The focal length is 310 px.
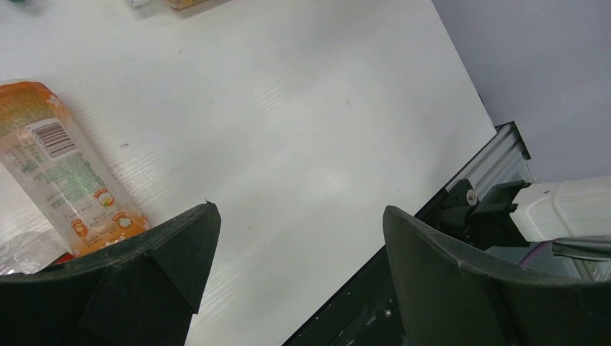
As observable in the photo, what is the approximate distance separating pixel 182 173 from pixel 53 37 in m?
0.188

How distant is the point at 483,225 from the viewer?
42.3cm

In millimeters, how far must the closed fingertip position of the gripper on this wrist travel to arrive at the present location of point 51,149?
244

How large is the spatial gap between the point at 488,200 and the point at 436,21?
37.2 centimetres

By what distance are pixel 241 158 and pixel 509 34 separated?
21.84 inches

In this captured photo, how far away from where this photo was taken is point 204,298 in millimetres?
358

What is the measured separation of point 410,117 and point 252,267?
1.177 ft

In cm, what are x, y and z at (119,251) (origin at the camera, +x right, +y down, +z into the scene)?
(-5.3, 2.1, 8.6)

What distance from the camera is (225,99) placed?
15.56 inches

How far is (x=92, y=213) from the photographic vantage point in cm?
26.8

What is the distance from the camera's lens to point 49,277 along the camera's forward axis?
0.060 metres

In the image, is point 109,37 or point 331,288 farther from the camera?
point 331,288

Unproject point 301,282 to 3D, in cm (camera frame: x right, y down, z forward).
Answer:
(-1.1, 14.0, 41.3)

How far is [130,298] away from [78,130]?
283 millimetres

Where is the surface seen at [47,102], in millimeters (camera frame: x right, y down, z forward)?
(-228, -64, 268)

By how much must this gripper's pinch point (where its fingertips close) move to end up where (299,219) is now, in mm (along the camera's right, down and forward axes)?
(-9, 41, 273)

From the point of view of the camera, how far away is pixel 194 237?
119 mm

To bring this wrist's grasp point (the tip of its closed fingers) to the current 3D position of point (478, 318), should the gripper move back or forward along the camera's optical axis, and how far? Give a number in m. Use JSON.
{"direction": "back", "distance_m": 0.085}

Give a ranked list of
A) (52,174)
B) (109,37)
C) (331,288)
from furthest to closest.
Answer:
(331,288)
(109,37)
(52,174)

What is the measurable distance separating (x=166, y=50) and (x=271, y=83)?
5.26 inches

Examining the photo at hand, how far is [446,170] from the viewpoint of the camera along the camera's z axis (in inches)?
22.17

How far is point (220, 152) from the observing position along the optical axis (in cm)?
38.5

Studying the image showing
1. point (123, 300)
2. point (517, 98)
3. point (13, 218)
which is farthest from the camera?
point (517, 98)

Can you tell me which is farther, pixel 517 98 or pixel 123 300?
pixel 517 98

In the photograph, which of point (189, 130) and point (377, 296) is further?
point (377, 296)

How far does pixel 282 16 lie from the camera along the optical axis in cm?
44.6

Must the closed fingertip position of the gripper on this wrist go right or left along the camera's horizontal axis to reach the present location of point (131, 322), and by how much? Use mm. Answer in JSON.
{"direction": "left", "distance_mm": 40}
